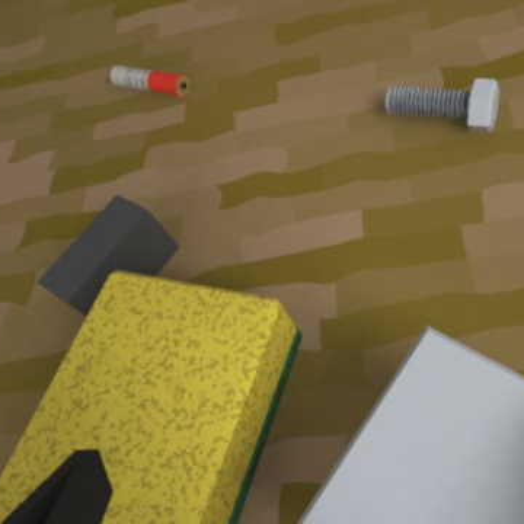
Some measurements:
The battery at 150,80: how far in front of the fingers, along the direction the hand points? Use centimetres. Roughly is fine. 23 centimetres
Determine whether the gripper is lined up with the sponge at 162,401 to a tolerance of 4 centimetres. no
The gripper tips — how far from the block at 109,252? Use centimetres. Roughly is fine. 15 centimetres
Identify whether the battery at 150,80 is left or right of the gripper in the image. left
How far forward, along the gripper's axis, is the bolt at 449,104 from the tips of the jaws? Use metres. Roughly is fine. 0.17 metres
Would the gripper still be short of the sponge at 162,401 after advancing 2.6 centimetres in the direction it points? yes
